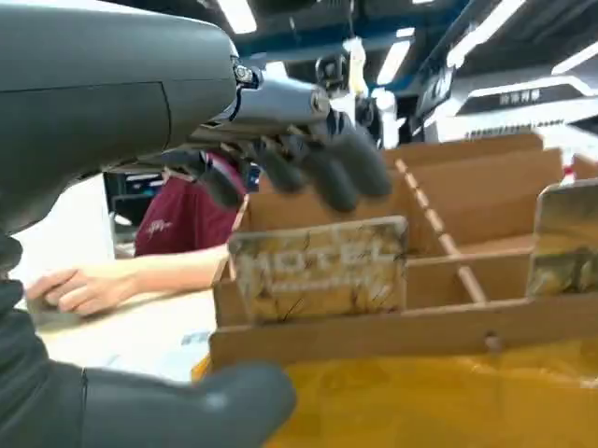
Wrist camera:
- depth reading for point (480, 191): 27 cm
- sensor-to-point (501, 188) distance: 27 cm
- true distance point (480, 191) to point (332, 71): 189 cm
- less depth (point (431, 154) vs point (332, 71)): Point (431, 154)
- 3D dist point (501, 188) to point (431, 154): 5 cm
